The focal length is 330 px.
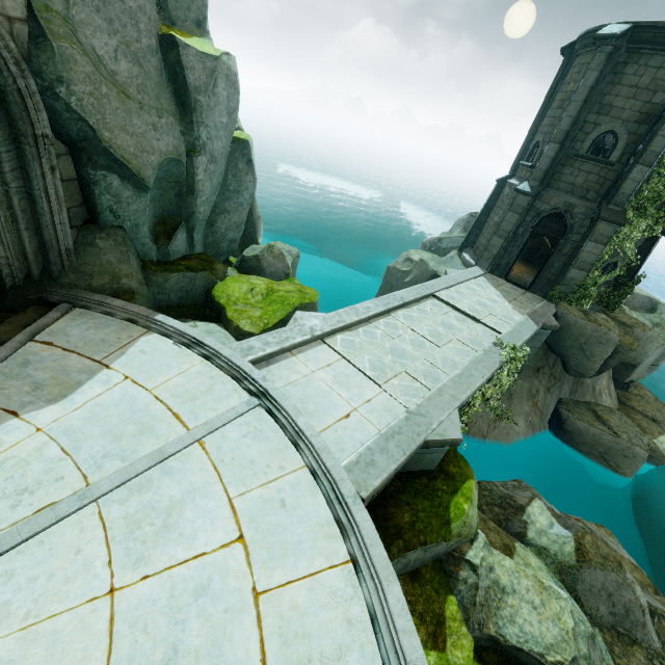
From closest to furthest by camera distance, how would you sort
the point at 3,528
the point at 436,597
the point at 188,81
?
the point at 3,528 < the point at 436,597 < the point at 188,81

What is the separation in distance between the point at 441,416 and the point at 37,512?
21.5 ft

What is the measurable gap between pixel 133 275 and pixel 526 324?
12652mm

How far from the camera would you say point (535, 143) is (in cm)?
1577

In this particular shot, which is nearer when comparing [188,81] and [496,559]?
[496,559]

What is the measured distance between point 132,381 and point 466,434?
42.0 feet

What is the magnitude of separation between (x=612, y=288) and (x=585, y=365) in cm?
462

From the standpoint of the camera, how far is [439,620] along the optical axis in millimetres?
5832

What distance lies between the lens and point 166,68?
24.3ft

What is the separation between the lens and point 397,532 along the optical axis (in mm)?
6070

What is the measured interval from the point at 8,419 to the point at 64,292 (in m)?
3.40

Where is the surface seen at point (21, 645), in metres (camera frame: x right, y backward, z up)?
(-2.94, -3.14, -2.96)

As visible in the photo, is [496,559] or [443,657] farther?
[496,559]

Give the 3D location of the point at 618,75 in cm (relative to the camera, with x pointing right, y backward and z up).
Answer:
(1076, -1250, 967)

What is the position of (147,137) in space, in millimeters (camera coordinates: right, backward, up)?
(-4033, -7230, 4237)

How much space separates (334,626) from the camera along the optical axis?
3.83m

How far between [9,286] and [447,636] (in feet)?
35.4

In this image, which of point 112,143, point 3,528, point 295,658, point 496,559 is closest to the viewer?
point 295,658

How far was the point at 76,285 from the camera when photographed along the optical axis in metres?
7.45

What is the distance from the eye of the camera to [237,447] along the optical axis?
17.7ft

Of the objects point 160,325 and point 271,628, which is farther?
point 160,325

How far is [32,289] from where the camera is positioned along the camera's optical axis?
23.3 ft

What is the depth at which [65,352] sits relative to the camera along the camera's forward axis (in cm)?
614
